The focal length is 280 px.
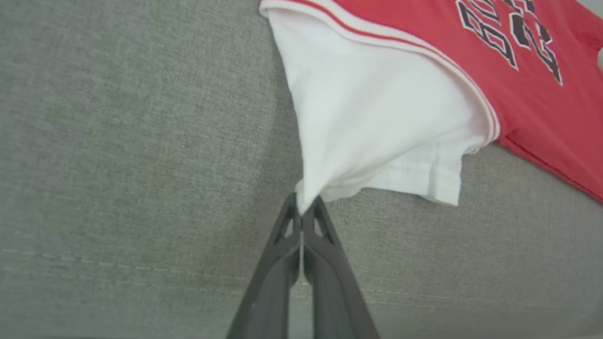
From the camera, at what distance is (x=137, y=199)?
98 millimetres

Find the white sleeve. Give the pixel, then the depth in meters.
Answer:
[380, 116], 0.131 meters

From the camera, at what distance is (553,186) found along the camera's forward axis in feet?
0.659

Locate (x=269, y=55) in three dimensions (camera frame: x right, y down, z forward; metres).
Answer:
(-0.014, -0.050, 0.125)

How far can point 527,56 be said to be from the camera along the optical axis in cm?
22.4

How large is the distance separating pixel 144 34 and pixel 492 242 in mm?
210

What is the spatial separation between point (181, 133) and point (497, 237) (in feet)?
0.609

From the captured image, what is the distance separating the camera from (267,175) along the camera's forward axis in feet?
0.383

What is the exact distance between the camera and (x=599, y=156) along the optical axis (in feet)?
0.772

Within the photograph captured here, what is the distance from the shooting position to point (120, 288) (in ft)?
0.326

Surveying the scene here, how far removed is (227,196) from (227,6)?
83 mm

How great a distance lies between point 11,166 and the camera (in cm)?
8.3

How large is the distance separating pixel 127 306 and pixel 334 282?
83 millimetres

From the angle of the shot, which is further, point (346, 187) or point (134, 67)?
point (346, 187)

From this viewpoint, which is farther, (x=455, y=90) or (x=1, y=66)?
(x=455, y=90)

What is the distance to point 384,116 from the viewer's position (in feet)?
0.433

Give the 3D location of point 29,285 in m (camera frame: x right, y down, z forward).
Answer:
(-0.091, 0.039, 0.089)

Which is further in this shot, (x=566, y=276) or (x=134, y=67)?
(x=566, y=276)
